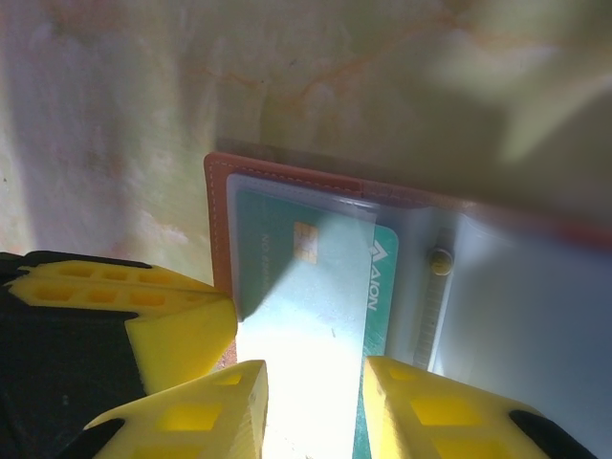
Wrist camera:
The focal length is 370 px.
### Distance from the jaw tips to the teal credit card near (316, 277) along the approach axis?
2cm

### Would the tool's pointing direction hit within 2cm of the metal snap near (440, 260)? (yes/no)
no

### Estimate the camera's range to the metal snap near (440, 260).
9cm

